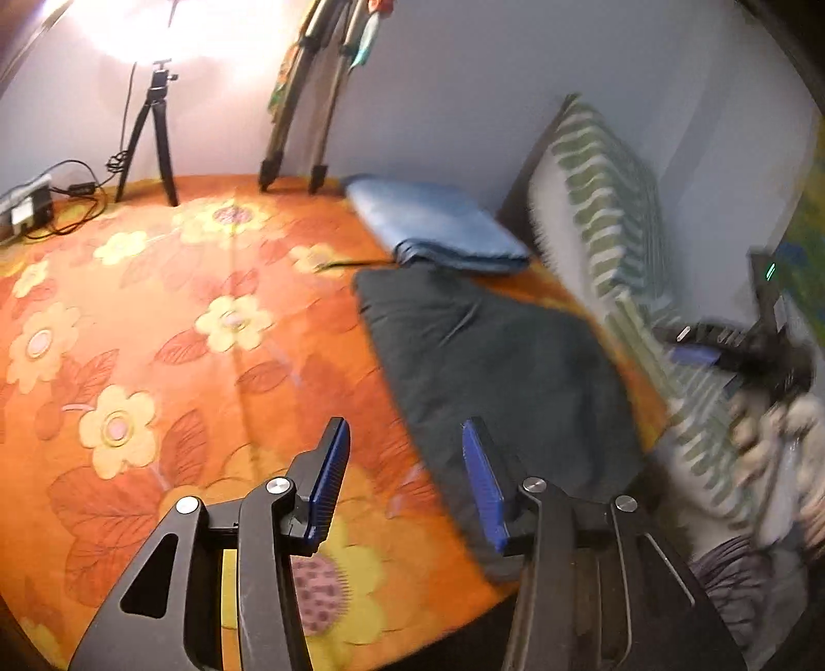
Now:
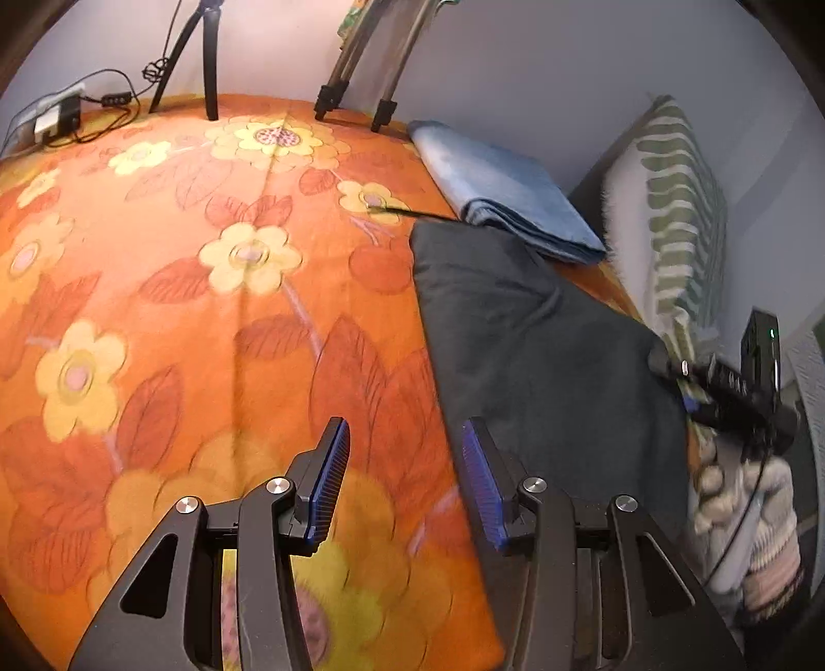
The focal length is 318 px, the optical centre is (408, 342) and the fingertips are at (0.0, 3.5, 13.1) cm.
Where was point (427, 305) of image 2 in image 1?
[372, 335]
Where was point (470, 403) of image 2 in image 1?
[414, 401]
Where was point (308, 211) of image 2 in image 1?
[271, 278]
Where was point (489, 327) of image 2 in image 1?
[422, 342]
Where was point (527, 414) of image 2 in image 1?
[460, 403]
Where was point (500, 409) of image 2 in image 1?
[437, 402]
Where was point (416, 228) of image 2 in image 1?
[357, 277]
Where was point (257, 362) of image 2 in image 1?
[256, 396]
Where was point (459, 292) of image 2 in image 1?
[396, 321]
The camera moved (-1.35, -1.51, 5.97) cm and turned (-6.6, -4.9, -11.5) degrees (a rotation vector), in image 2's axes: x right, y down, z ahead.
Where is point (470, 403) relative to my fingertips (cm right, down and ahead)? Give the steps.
In image 1: (414, 401)
Lens distortion: small
Without the rotation = (414, 401) rotated by (6.6, 4.9, 11.5) degrees = (433, 367)
Parallax in x = 433 − 470 = -37 px
Pixels from centre = 433 − 408 = 25 px
Depth = (focal length × move right − pixels from centre × move ahead) ÷ parallax = (318 × (-1.35) − 25 × 5.97) ÷ (-37) = (-429.3 − 149.25) ÷ (-37) = -578.55 ÷ (-37) = 15.6 cm
Right of the camera = (x − centre x) × depth ÷ focal length = (470 − 408) × 15.6 ÷ 318 = 3.0 cm
Down from the camera = (y − centre y) × depth ÷ focal length = (403 − 342) × 15.6 ÷ 318 = 3.0 cm
From the fingertips = (right, down, depth) − fingertips = (3.0, 3.0, 15.6) − (0.0, 3.5, 13.1) = (3.0, -0.5, 2.5) cm
Between the fingers? no
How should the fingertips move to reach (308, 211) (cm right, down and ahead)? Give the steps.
In image 1: (271, 278)
Lens distortion: too large to triangulate
Depth ≈ 21.8 cm
Right of the camera ≈ -7.6 cm
Down from the camera ≈ -9.9 cm
From the fingertips = (right, down, depth) − fingertips = (-7.6, -9.9, 21.8) − (0.0, 3.5, 13.1) = (-7.6, -13.4, 8.7) cm
Between the fingers? no
